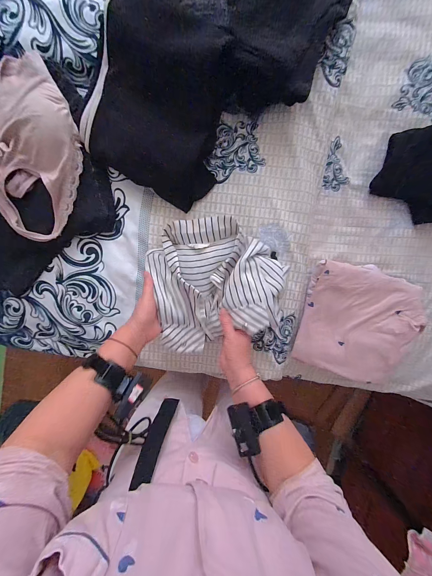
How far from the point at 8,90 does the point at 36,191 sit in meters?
0.172

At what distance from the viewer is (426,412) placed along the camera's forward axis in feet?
2.662

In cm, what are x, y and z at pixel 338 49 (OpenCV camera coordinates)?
(24.4, -47.6, 44.6)

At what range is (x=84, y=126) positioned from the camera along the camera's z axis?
1.433ft

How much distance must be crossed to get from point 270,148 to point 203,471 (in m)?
0.593

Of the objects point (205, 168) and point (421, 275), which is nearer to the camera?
point (205, 168)

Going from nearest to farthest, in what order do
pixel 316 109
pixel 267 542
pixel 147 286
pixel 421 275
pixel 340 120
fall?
pixel 267 542 < pixel 147 286 < pixel 316 109 < pixel 340 120 < pixel 421 275

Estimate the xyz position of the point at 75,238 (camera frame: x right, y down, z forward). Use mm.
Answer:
(-309, -108, 492)

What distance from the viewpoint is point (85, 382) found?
1.056 ft

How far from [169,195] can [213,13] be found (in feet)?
0.963

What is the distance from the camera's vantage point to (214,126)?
17.95 inches

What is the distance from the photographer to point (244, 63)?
1.326ft

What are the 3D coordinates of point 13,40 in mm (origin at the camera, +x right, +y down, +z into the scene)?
(-390, -477, 430)

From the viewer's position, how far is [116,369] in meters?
0.350

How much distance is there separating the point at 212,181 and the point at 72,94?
32.9 cm

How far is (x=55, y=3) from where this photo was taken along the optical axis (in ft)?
1.387

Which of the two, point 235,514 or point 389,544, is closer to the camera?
point 235,514

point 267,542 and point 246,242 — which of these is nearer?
point 267,542

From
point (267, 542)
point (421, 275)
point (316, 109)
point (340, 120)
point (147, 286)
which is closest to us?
point (267, 542)

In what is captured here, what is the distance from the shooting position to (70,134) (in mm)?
422

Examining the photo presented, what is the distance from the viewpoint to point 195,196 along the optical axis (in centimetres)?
49.0

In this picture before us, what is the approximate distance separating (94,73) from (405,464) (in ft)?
5.167

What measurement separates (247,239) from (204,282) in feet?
0.407
